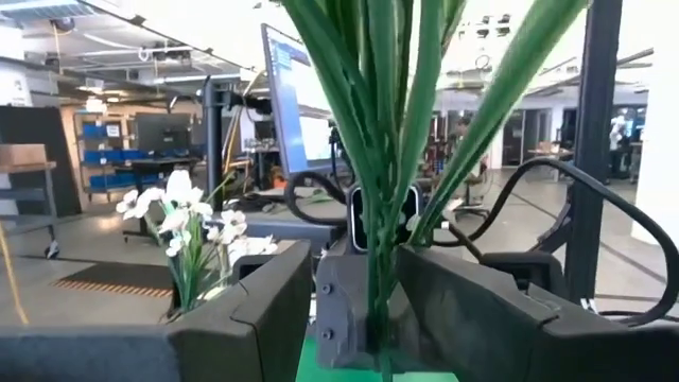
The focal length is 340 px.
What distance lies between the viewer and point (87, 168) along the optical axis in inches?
192.18

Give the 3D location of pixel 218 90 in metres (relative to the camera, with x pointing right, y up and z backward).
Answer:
(-0.375, 0.312, -1.031)

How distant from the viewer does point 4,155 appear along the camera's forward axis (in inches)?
121.22

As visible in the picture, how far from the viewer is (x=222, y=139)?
1.08 meters

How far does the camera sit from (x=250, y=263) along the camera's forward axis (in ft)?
0.71

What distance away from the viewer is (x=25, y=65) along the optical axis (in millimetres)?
4507

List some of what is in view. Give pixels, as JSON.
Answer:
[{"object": "stems", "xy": [384, 213]}]

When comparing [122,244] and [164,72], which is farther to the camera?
[164,72]

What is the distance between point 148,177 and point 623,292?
5082 mm

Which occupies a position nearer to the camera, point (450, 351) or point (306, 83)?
point (450, 351)

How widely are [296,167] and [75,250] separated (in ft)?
12.87

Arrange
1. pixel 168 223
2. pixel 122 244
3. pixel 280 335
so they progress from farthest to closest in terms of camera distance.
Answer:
1. pixel 122 244
2. pixel 168 223
3. pixel 280 335

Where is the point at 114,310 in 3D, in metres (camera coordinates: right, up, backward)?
(-1.649, -0.838, -2.454)

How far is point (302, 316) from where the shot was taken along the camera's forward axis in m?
0.09

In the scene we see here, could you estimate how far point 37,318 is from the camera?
2347mm

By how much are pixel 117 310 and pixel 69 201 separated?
2730 mm

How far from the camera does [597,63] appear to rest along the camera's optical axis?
0.50 meters

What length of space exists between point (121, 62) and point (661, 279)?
6956mm
